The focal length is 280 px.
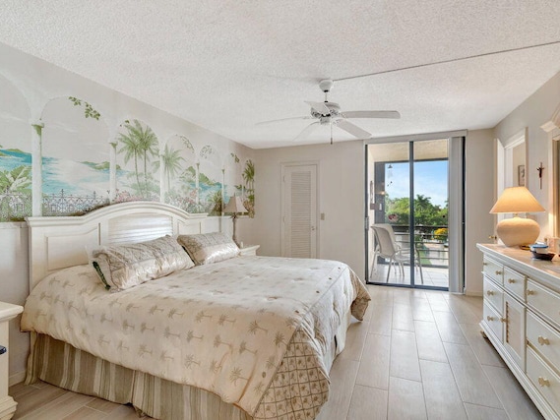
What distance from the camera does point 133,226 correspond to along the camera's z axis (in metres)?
2.82

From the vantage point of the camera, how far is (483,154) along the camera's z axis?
3.86 meters

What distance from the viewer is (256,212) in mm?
5304

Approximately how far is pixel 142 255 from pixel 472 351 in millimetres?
2927

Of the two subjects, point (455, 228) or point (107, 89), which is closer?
point (107, 89)

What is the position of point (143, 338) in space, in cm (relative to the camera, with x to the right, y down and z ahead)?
(-80, 76, 167)

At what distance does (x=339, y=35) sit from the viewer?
1.80m

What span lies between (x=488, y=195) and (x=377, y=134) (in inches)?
71.3

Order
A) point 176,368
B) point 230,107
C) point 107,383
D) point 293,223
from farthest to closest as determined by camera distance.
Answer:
point 293,223 → point 230,107 → point 107,383 → point 176,368

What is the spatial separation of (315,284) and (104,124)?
7.97 feet

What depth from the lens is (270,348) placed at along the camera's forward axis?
1389 mm

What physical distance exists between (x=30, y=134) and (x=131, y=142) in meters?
0.84

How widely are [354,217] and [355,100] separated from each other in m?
2.22

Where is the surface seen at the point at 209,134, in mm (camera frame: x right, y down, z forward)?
(-1017, -1100, 4064)

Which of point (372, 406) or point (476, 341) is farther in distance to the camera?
point (476, 341)

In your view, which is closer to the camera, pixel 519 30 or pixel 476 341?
pixel 519 30

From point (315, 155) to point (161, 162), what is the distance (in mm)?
2613

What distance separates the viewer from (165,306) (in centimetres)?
173

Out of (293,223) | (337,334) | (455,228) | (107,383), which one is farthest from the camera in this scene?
(293,223)

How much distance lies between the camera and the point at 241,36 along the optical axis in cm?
183

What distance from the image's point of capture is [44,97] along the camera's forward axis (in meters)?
2.25

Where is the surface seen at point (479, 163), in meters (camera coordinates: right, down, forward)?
(2.91, -0.67, 3.88)

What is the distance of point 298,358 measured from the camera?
1387 mm
